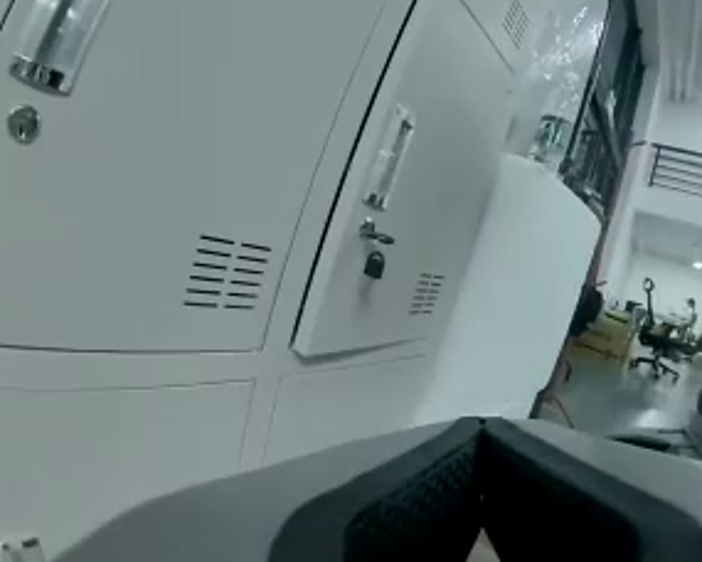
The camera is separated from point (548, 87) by 59.5 cm.
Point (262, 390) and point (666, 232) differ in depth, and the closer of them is point (262, 390).
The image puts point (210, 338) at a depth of 33.9 cm.
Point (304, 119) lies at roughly 31.9 cm from the camera.
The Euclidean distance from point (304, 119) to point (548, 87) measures 55.6 cm.
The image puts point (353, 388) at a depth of 49.5 cm.
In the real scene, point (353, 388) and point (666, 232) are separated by 519.2 cm, point to point.
